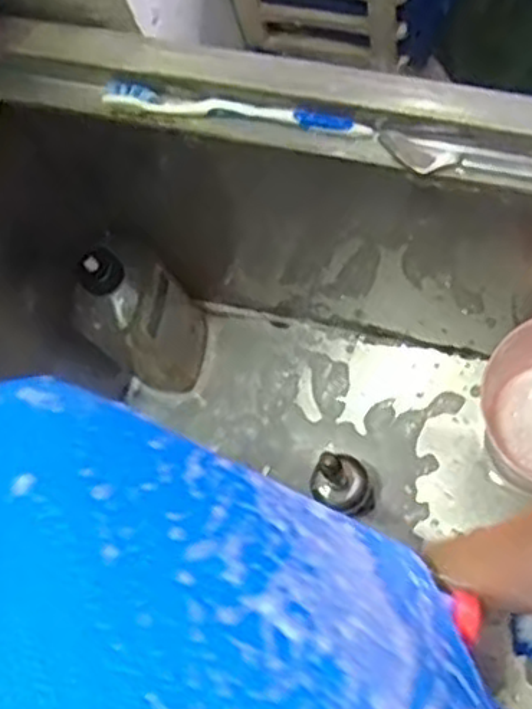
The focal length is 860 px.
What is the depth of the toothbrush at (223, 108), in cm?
56.4
